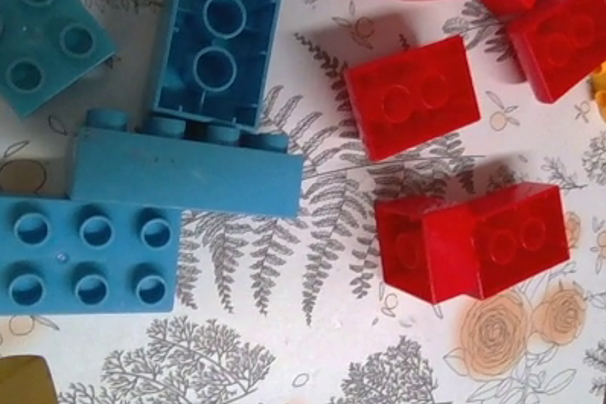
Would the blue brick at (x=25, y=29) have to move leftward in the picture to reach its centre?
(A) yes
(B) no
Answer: B
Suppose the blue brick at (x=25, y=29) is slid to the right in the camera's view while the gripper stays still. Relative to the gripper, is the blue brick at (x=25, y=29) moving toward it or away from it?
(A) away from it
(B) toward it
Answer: B
